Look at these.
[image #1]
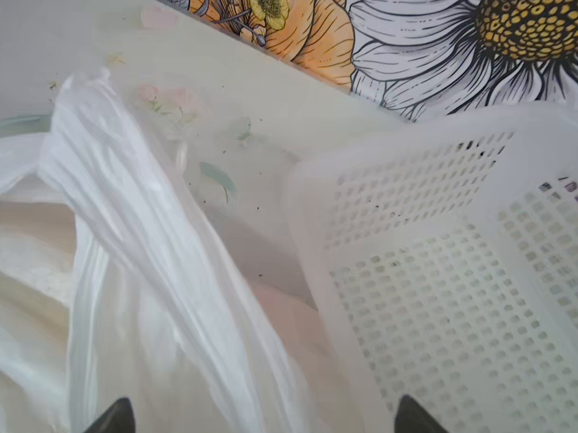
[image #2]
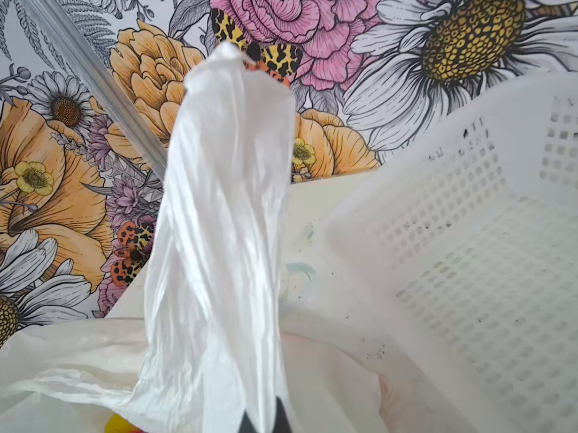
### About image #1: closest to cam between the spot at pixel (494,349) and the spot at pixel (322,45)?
the spot at pixel (494,349)

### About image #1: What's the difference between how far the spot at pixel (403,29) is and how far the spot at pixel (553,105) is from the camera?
approx. 92 mm

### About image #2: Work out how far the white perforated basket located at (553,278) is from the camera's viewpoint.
approx. 286 mm

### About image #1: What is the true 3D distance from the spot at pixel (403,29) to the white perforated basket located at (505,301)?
approx. 280 mm

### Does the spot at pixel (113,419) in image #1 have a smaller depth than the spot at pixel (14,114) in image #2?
yes

